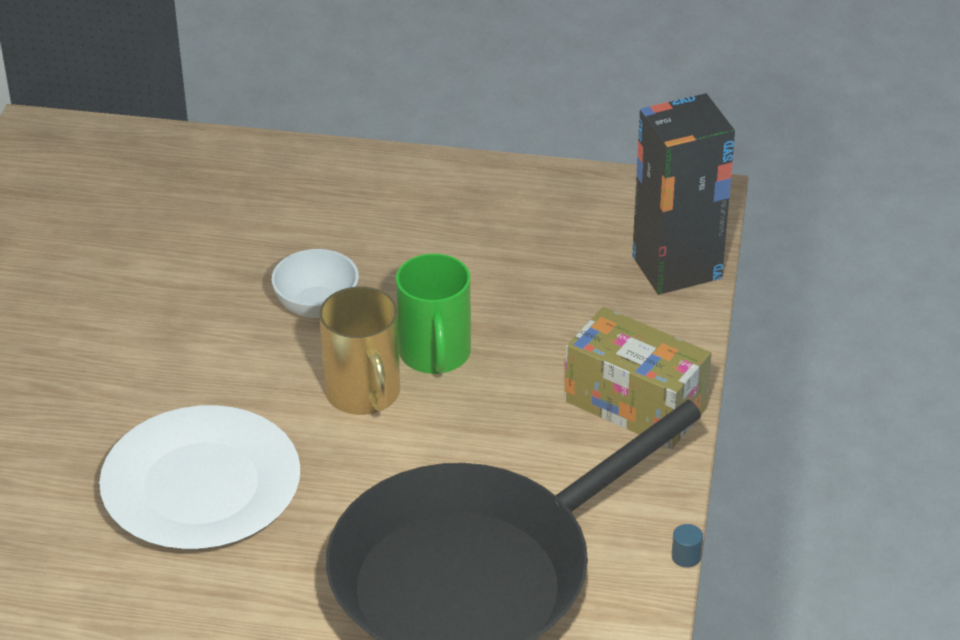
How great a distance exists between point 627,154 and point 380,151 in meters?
1.58

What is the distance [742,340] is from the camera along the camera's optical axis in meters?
3.76

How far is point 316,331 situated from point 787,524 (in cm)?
128.4

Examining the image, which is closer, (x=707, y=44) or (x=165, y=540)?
(x=165, y=540)

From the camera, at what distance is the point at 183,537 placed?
84.40 inches

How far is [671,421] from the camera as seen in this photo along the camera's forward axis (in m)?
2.18

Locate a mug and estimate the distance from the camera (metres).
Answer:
(360, 350), 2.226 metres

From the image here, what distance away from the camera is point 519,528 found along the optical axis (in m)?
2.16

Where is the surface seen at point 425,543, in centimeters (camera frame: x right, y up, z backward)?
(-5.1, -21.1, -214.8)

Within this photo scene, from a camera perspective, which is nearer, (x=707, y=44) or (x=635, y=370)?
(x=635, y=370)

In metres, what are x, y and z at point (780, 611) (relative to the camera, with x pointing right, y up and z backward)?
(0.439, -0.426, -3.323)

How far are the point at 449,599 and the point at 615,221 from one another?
0.58 metres

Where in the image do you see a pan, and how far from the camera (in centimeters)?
[472, 547], 214.4 centimeters

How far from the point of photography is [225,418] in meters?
2.26

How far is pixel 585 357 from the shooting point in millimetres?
2239

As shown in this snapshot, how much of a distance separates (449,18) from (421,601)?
252.0 centimetres

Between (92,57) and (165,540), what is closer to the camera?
(165,540)

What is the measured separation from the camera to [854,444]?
357.9cm

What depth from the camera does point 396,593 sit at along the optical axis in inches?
82.73
